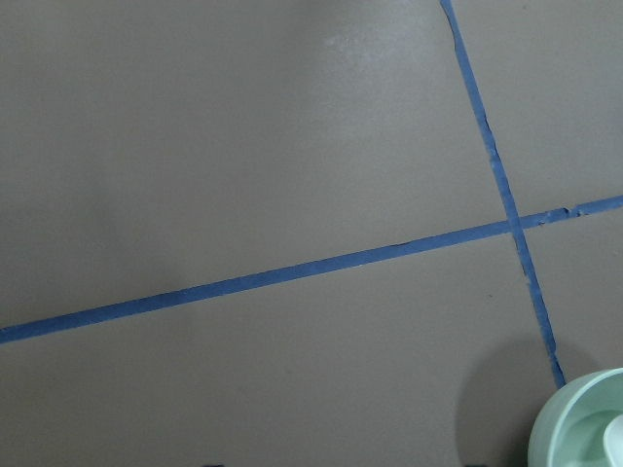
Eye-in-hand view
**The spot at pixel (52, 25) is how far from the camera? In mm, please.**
~334 millimeters

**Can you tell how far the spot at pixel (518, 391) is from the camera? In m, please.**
~0.336 meters

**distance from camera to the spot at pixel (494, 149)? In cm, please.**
~37.0 centimeters

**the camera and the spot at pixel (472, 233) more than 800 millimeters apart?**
no

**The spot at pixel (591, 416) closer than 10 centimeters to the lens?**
no

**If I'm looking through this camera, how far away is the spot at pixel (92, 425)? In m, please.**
~0.291 meters

